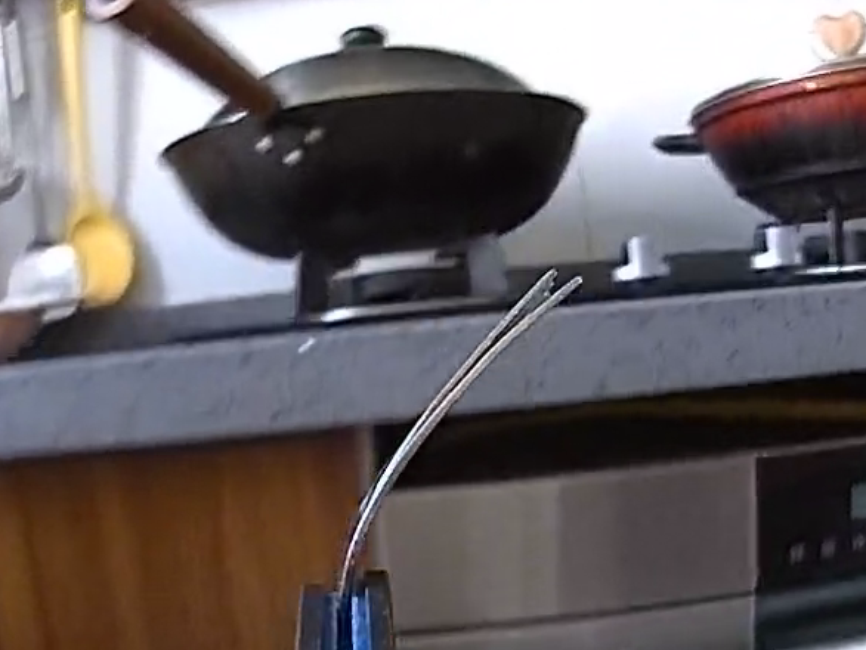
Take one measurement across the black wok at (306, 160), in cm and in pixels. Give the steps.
Physical span ≈ 16.8 cm
Edge pixels: (279, 261), (336, 53)
Apparent span = sqrt((336 - 279)^2 + (261 - 53)^2) = 216 px
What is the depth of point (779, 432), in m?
0.466
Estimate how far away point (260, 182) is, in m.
0.646
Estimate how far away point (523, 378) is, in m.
0.418
